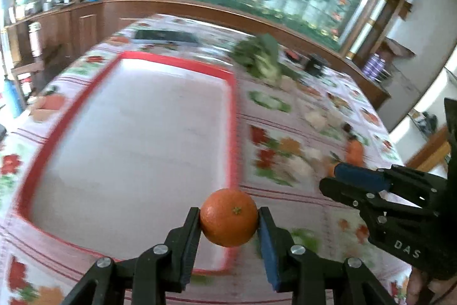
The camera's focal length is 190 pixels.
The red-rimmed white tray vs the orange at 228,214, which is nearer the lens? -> orange
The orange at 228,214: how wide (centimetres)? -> 3.4
